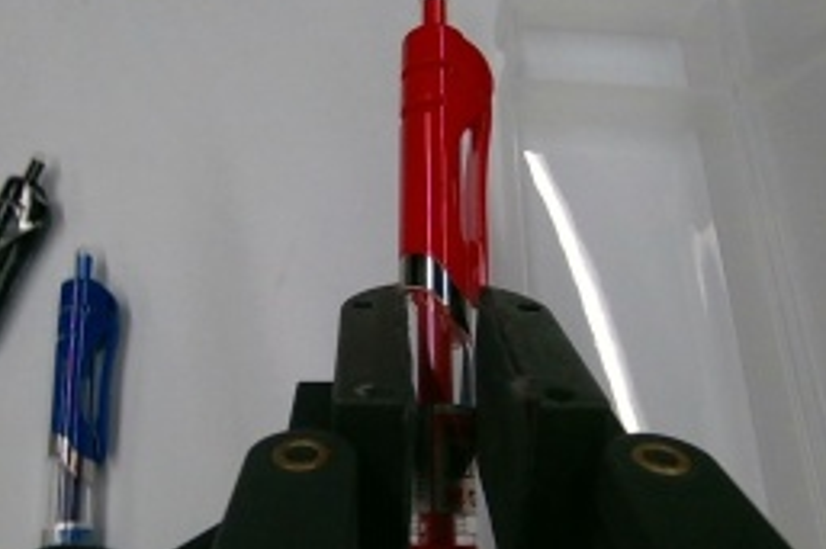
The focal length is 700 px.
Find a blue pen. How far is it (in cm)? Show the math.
Location: (88, 316)
Endpoints: (55, 397), (106, 401)
Apparent size = √((106 - 55)² + (401 - 397)²) = 51 px
Actual size ≈ 1.3 cm
Distance from the camera = focal length × actual size / apparent size = 700 × 1.3 / 51 = 17.8 cm
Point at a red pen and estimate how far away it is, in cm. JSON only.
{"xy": [448, 78], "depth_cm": 11.6}
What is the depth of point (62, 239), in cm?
20.8
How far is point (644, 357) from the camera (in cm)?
20.3
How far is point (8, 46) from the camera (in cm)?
23.4
